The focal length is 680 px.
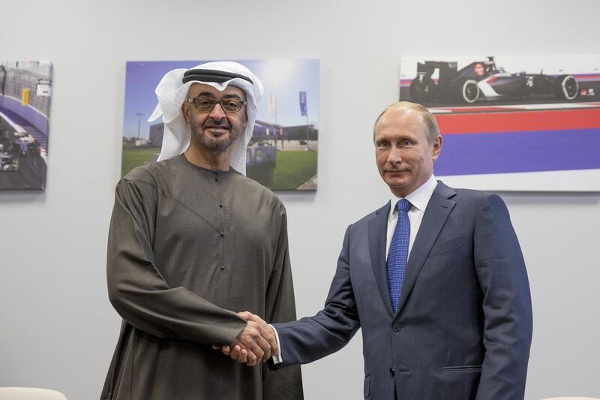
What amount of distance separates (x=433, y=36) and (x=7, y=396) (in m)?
2.66

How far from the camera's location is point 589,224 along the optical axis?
3.43 meters

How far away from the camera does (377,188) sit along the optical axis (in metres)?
3.60

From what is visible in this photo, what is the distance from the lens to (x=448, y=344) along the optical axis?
204cm

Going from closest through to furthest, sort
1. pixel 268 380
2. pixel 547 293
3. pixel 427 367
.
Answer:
pixel 427 367
pixel 268 380
pixel 547 293

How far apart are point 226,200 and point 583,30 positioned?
223 centimetres

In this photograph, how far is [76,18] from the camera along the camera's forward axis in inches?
154

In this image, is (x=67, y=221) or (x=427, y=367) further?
(x=67, y=221)

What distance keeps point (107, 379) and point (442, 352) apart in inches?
44.4

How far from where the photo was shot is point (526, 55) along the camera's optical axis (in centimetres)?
356

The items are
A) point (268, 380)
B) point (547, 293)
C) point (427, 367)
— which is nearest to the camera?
point (427, 367)

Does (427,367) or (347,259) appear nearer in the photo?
(427,367)

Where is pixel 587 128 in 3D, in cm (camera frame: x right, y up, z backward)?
(145, 36, -345)

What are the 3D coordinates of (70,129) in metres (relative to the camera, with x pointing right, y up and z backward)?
(-1.29, 0.39, -3.83)

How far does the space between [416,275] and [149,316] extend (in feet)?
2.79

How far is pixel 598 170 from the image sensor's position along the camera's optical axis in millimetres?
3404

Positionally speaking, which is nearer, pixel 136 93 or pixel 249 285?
pixel 249 285

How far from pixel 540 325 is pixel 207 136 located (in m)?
2.00

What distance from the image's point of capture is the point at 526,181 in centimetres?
345

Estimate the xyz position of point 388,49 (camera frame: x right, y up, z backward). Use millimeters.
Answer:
(472, 803, -3666)

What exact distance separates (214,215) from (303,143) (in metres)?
1.31

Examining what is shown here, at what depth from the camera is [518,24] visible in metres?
3.59

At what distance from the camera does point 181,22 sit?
383 centimetres
